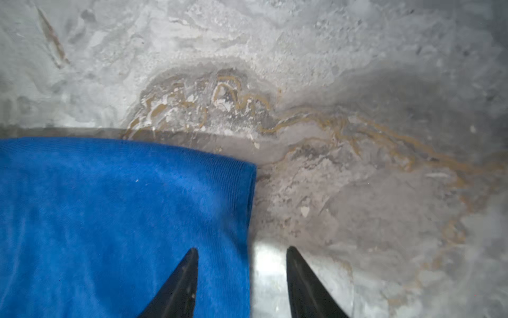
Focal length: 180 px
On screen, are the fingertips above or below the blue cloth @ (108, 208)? In the image, the fingertips are below the blue cloth @ (108, 208).
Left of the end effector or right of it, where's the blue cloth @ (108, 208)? To reach the blue cloth @ (108, 208), the hand has to go left.
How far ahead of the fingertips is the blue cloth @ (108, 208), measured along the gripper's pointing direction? The remaining forward travel before the fingers are even with the blue cloth @ (108, 208) is 4 centimeters.
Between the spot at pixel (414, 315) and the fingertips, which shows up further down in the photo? In the photo, the spot at pixel (414, 315) appears further down.
